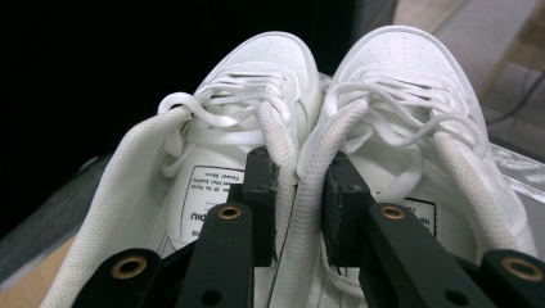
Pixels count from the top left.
The distance from the camera to the worktop located at (25,285) comes out to 17.6 inches.
Between point (207,135) and point (525,134), the nearer to the camera turns out to be point (207,135).
From point (522,113) to point (525,134) it is 4.0 inches.
The distance from the camera to point (246,230) is 2.6 inches.
Going straight from point (207,135) to the worktop located at (25,285) covers 20.9 inches.
The distance from the camera to point (494,48) is 61.6 inches.
Looking through the camera, point (19,286) is about 17.6 inches away.
Point (501,44) and point (494,48) are 2.4 inches apart.
